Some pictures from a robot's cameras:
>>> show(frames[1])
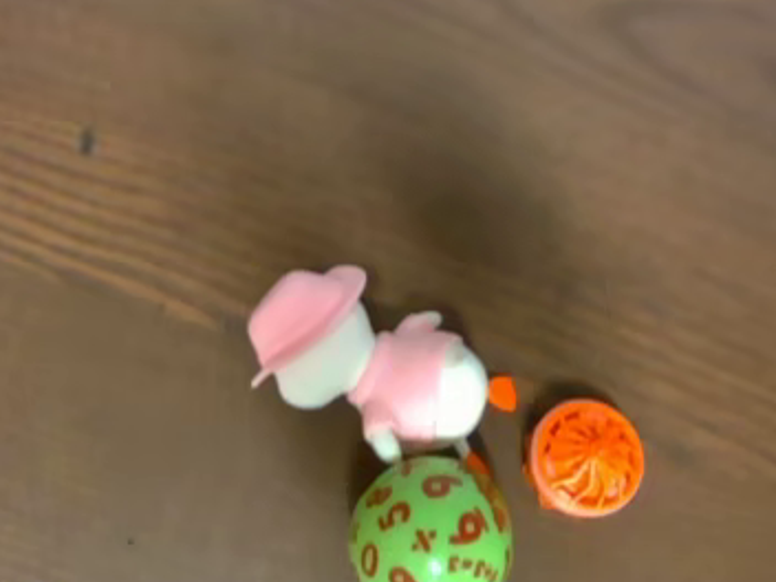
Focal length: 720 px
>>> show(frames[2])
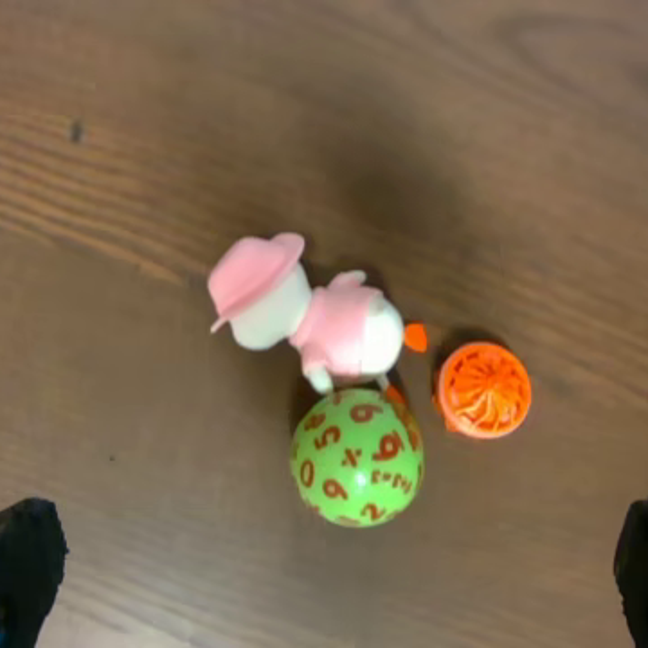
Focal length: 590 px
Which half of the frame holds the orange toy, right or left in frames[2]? Right.
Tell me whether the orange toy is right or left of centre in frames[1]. Right.
